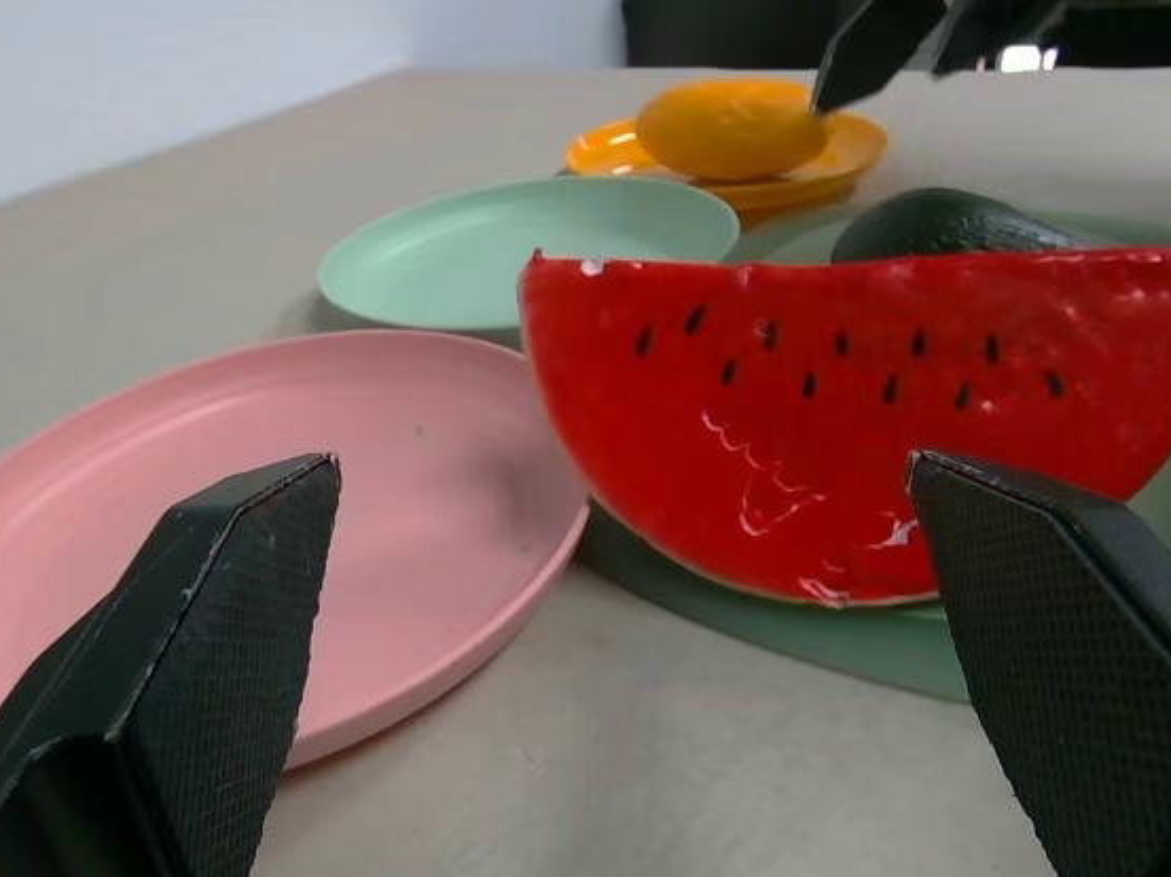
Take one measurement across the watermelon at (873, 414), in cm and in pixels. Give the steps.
Real size ≈ 8.0 cm
Endpoints: (873, 261), (875, 602)
Size in pixels = √((875 − 873)² + (602 − 261)²) = 341 px
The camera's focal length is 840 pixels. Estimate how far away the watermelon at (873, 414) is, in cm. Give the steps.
Distance from the camera = focal length × real size / size in pixels = 840 × 8.0 / 341 = 19.7 cm
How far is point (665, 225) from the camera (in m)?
0.41
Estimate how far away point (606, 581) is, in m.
0.22
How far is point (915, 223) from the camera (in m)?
0.27
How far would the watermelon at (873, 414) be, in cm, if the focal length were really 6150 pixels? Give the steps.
Distance from the camera = focal length × real size / size in pixels = 6150 × 8.0 / 341 = 144.3 cm
